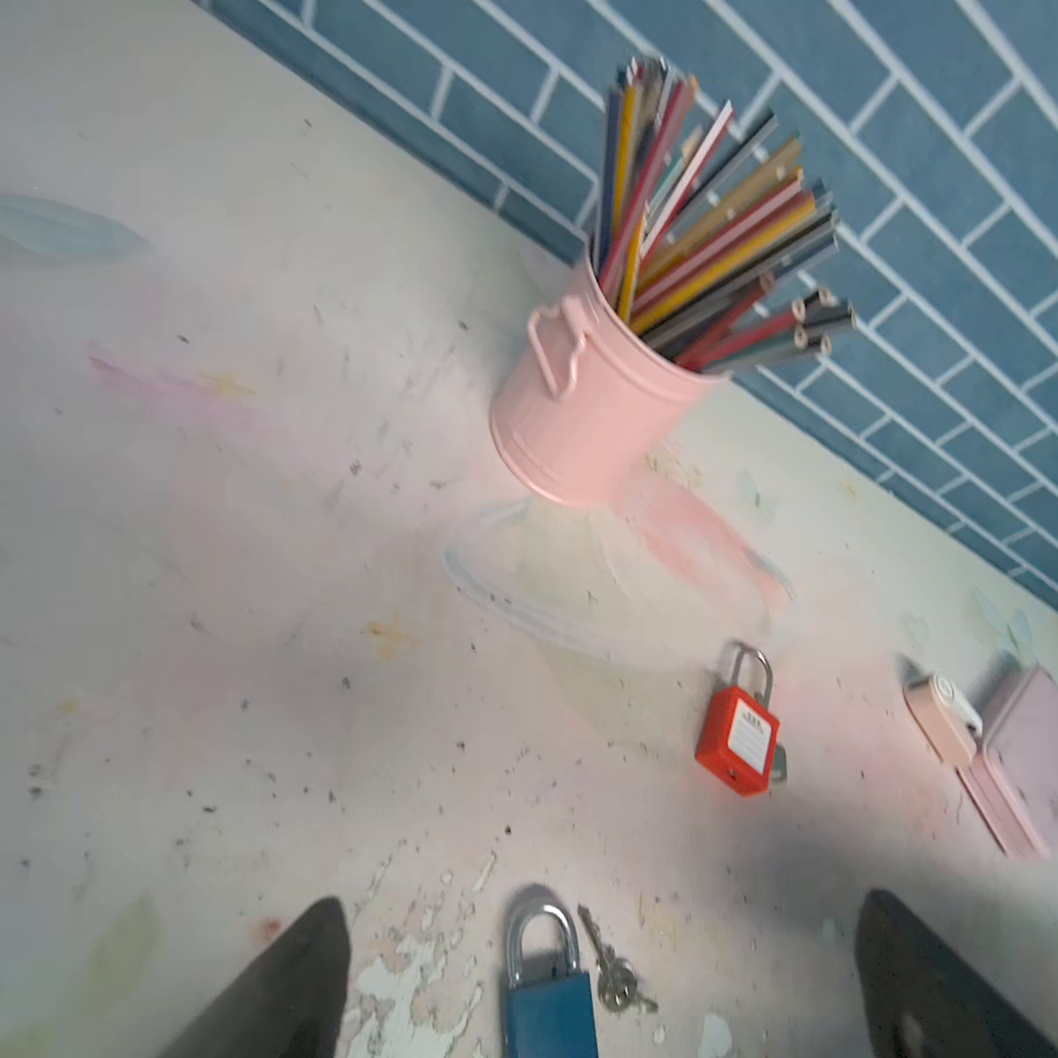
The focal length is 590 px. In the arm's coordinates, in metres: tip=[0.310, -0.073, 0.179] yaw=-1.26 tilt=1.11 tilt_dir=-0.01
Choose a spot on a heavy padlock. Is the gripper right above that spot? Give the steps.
Heavy padlock: at (547, 1008)
Going straight down, the gripper lands at: (335, 951)
Error right in the image: about 0.080 m
Error up in the image: about -0.017 m
Image right, in the arm's axes = (cos(yaw), sin(yaw)) = (cos(-1.26), sin(-1.26)) = (0.306, -0.952)
Image up, in the arm's axes = (-sin(yaw), cos(yaw)) = (0.952, 0.306)
Move = error right * image right + error up * image up = 0.080 * (0.306, -0.952) + (-0.017) * (0.952, 0.306) = (0.008, -0.081) m
Goal = tip + move = (0.310, -0.073) + (0.008, -0.081) = (0.318, -0.154) m
Length of the move = sqrt(0.008^2 + (-0.081)^2) = 0.081 m
Lined up (within 0.02 m)? 0.081 >= 0.02, so no
